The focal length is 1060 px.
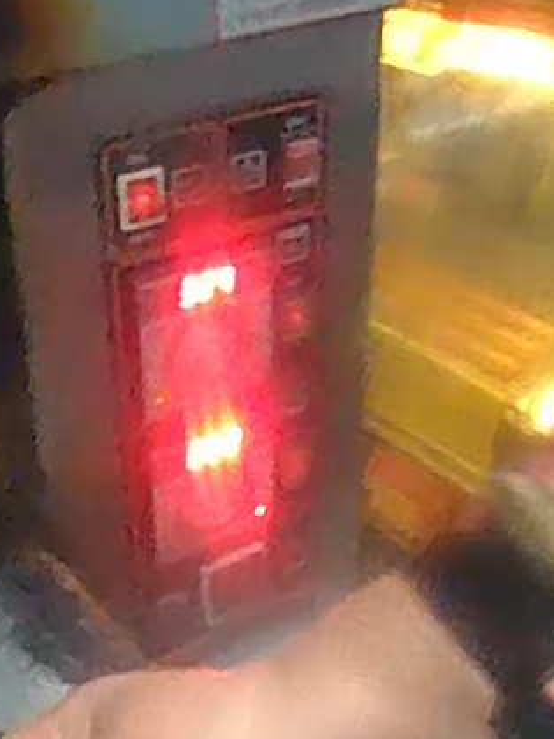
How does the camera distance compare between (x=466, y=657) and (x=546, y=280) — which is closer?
(x=466, y=657)

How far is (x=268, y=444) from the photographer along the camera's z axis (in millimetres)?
691

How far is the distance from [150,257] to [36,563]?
197 millimetres

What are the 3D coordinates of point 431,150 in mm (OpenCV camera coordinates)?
(136, -193, 932)

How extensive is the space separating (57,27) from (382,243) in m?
0.586

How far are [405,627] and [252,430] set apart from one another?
35.8cm

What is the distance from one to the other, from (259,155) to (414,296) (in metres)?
0.504

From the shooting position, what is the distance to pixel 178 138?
559mm

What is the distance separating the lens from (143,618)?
28.47 inches

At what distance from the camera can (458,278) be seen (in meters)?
1.055

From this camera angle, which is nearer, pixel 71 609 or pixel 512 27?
pixel 71 609

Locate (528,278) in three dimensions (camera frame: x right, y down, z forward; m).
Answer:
(0.242, -0.088, 1.041)

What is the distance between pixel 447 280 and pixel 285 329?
43.5cm

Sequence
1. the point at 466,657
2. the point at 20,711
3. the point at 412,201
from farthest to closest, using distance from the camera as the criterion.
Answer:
the point at 412,201 → the point at 20,711 → the point at 466,657

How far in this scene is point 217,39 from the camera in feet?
1.883

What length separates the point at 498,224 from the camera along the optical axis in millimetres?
987

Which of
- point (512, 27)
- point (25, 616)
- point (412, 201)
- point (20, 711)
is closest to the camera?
point (20, 711)

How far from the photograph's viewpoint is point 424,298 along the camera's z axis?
1.076 m

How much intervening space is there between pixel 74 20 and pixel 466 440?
1.645 ft

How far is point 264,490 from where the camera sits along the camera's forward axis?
0.714m

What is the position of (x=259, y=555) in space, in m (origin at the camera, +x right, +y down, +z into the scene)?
(-0.013, 0.128, 0.740)

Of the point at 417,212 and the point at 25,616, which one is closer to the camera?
the point at 25,616

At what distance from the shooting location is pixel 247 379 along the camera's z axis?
0.660 m
